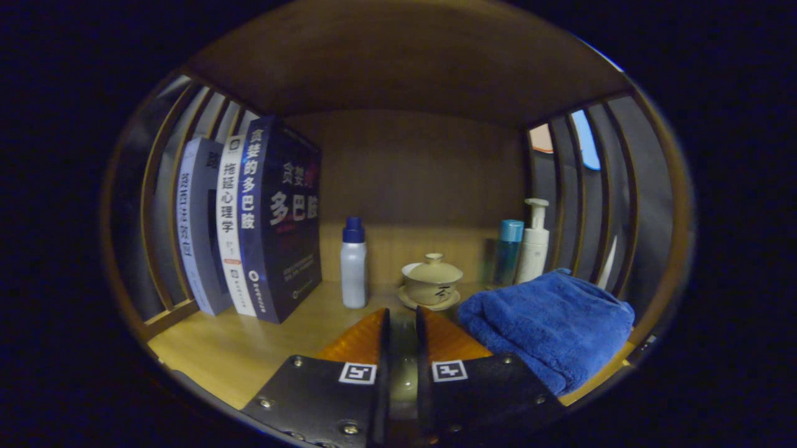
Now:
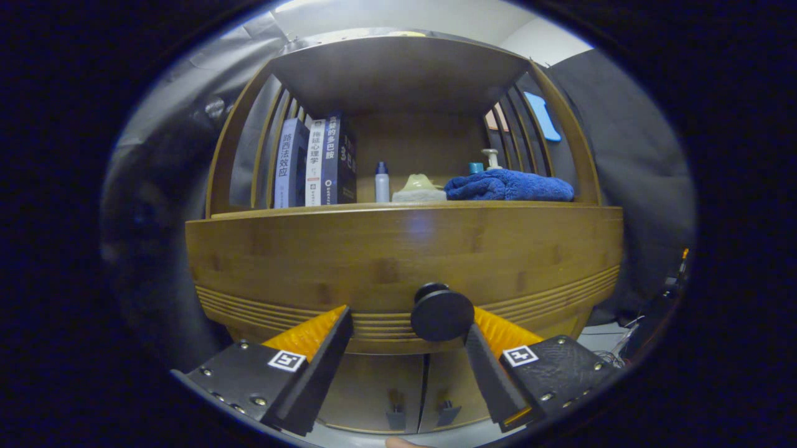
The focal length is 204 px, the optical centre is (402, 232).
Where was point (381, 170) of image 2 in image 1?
[353, 235]
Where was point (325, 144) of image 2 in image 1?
[240, 195]
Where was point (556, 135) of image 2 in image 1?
[595, 161]
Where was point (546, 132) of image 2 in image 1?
[586, 156]
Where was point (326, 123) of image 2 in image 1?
[245, 144]
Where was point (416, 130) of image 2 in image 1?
[422, 141]
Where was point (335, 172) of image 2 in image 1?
[261, 255]
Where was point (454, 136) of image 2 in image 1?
[481, 156]
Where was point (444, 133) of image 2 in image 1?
[466, 150]
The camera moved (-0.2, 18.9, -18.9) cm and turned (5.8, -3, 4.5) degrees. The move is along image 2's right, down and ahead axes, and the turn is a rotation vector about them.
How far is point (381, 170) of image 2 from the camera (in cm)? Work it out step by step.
Same point in image 1: (353, 235)
Lens distortion: too large to triangulate
Estimated depth ~ 43.0 cm
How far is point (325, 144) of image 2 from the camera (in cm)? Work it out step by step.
Same point in image 1: (240, 195)
Lens distortion: too large to triangulate
Estimated depth ~ 35.6 cm
